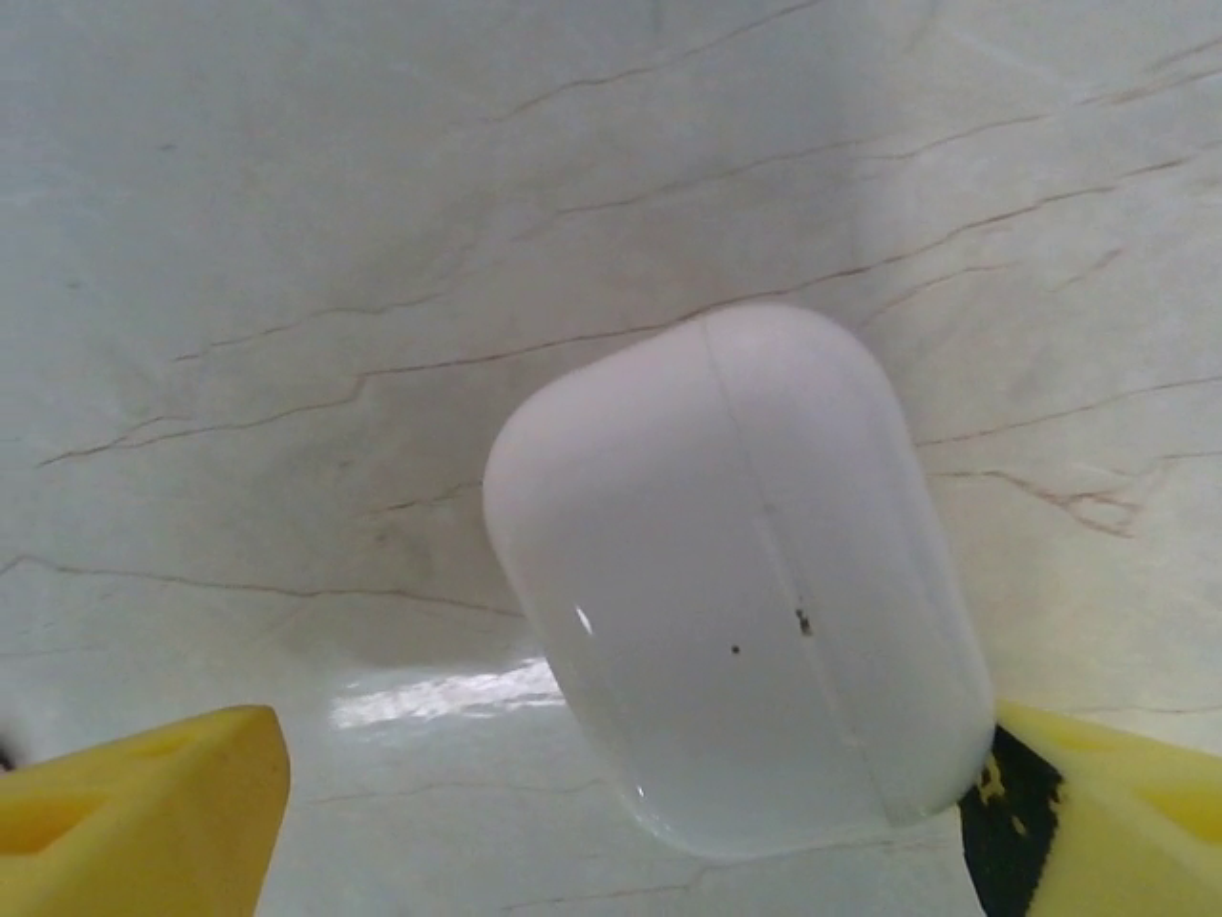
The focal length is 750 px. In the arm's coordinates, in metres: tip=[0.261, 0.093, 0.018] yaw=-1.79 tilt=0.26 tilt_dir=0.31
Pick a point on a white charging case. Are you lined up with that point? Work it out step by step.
White charging case: pixel (715, 530)
Spot straight below the gripper: (617, 727)
Offset right in the picture ≈ 0.012 m
Offset up in the picture ≈ 0.027 m
Picture right, in the arm's axes = (cos(yaw), sin(yaw)) = (cos(-1.79), sin(-1.79)) = (-0.217, -0.976)
Picture up, in the arm's axes = (-sin(yaw), cos(yaw)) = (0.976, -0.217)
Move = offset right · picture right + offset up · picture up = 0.012 · (-0.217, -0.976) + 0.027 · (0.976, -0.217) = (0.024, -0.018) m
Goal = tip + move = (0.261, 0.093) + (0.024, -0.018) = (0.285, 0.075) m
Length of the move = √(0.024² + (-0.018)²) = 0.030 m
Lined up (within 0.02 m)? 0.030 ≥ 0.02, so no
